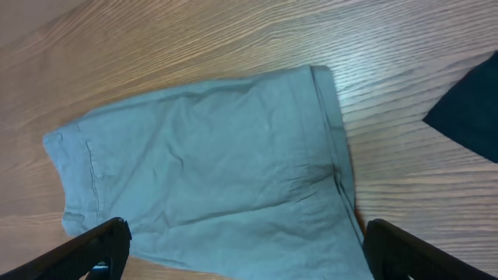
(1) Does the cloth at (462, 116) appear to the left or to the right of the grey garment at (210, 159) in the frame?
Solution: right
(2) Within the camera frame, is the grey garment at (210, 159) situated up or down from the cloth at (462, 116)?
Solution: down
